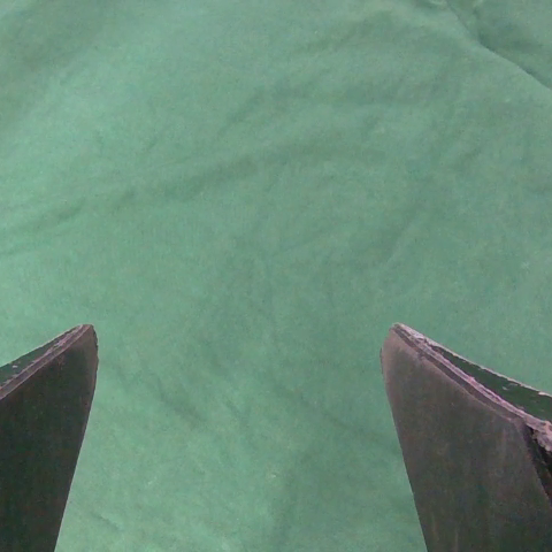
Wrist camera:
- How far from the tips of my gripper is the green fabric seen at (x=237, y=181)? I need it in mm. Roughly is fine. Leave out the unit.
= 150
